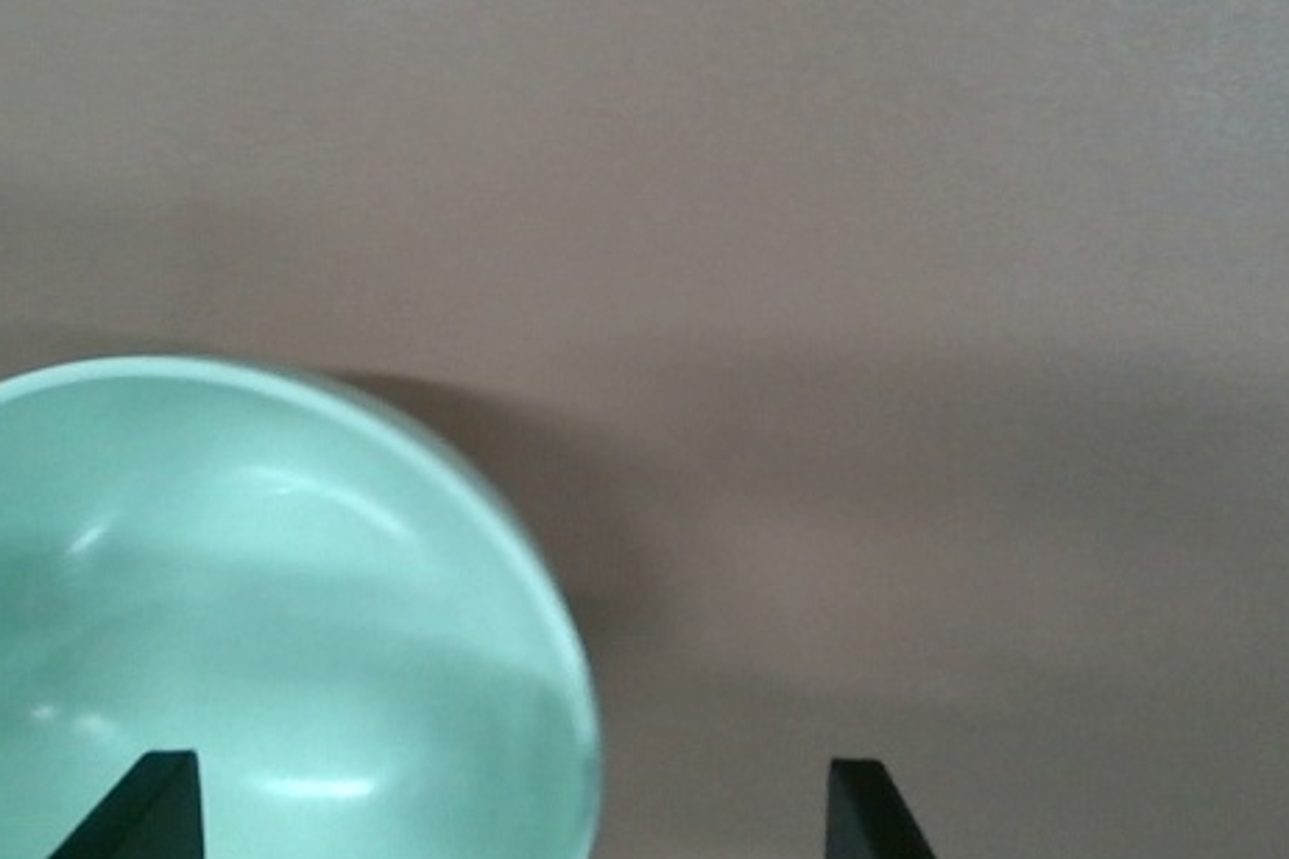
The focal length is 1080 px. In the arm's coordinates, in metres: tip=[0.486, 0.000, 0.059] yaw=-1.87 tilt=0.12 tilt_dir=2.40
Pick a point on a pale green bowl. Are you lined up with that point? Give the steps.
Pale green bowl: pixel (115, 559)
Spot straight below the gripper: (544, 670)
Offset right in the picture ~ -0.091 m
Offset up in the picture ~ 0.013 m
Picture right, in the arm's axes = (cos(yaw), sin(yaw)) = (cos(-1.87), sin(-1.87)) = (-0.295, -0.956)
Picture up, in the arm's axes = (-sin(yaw), cos(yaw)) = (0.956, -0.295)
Move = offset right * picture right + offset up * picture up = -0.091 * (-0.295, -0.956) + 0.013 * (0.956, -0.295) = (0.039, 0.083) m
Target = tip + move = (0.486, 0.000) + (0.039, 0.083) = (0.525, 0.083) m
Distance to move = sqrt(0.039**2 + 0.083**2) = 0.092 m
Lined up (within 0.02 m)? 0.092 >= 0.02, so no
